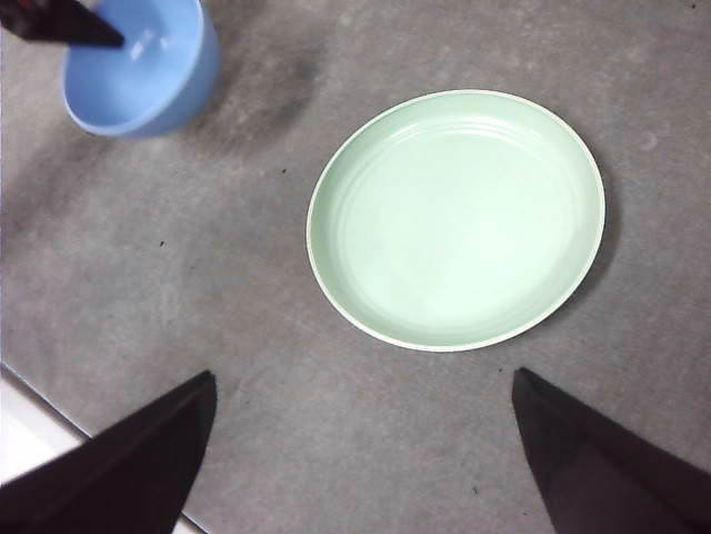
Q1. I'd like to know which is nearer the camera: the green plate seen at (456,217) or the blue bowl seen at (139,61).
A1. The green plate.

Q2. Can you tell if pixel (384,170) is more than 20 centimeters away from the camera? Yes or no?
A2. Yes.

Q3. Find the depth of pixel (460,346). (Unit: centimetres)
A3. Around 30.2 centimeters.

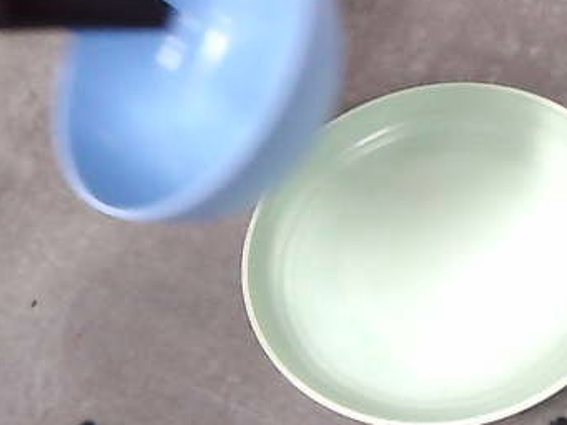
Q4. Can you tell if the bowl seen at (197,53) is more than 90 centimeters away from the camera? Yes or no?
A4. No.

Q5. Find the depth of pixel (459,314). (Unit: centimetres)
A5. Around 36.8 centimeters.

